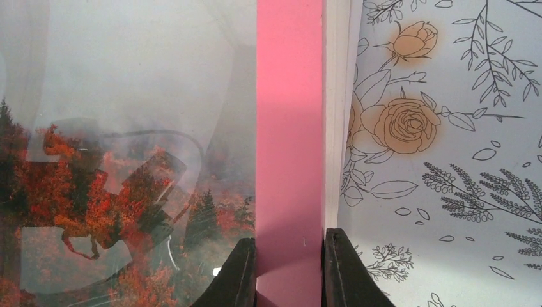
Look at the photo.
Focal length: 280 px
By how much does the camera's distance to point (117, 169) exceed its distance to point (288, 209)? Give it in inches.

3.6 inches

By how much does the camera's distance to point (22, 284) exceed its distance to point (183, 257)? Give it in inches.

1.6 inches

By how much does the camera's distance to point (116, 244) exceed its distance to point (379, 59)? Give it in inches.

1.6 inches

